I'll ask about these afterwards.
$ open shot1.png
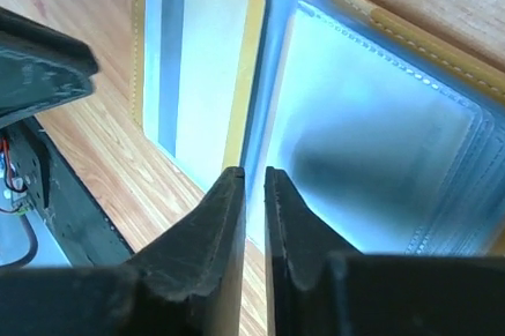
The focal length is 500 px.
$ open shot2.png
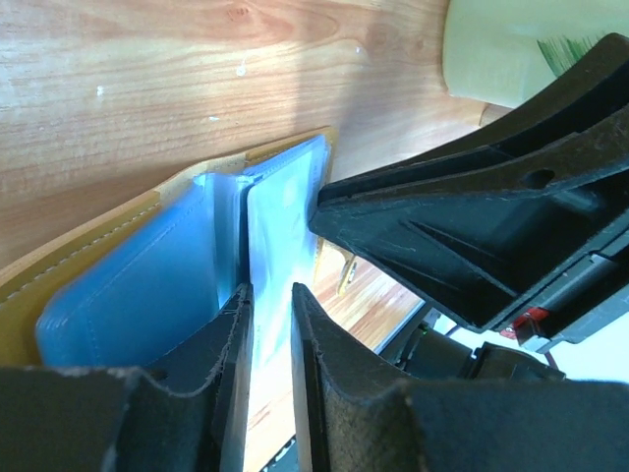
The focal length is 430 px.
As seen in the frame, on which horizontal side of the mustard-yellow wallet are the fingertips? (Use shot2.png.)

Right

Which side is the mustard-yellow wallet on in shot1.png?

Right

